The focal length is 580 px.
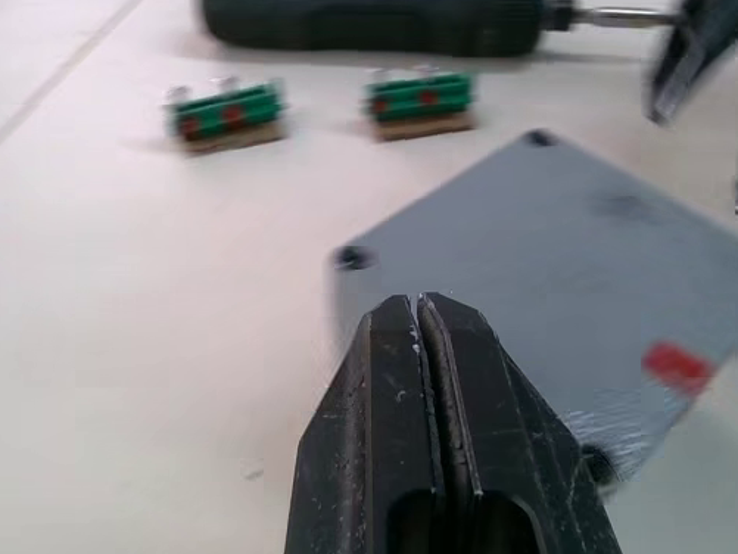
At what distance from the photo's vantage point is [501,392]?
6.8cm

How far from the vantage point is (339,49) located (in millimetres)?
293

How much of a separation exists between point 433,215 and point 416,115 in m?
0.127

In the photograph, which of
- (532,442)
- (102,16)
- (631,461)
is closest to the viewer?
(532,442)

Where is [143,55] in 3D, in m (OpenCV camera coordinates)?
(-0.117, -0.115, 0.297)

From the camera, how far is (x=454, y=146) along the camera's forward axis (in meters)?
0.249

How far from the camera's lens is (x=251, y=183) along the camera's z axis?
233 millimetres

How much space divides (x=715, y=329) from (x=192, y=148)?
0.652 ft

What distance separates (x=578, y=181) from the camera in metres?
0.149

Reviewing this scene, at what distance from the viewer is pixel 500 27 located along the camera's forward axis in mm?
275

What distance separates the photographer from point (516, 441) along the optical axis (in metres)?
0.062

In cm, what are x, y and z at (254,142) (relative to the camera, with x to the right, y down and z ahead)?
(-4.9, -5.8, 24.7)

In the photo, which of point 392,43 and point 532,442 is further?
point 392,43

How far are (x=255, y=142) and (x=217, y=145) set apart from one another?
16 millimetres

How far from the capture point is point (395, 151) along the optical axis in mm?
247

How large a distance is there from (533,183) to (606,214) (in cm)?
1.9

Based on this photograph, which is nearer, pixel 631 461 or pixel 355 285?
pixel 631 461

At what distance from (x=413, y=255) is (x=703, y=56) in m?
0.102

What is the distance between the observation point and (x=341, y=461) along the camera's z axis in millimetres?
63

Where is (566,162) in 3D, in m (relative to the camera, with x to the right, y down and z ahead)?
(0.052, -0.030, 0.154)

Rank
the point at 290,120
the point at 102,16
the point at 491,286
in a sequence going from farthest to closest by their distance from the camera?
the point at 102,16
the point at 290,120
the point at 491,286

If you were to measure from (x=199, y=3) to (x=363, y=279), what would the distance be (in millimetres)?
220

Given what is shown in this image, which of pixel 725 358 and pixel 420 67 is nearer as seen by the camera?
pixel 725 358
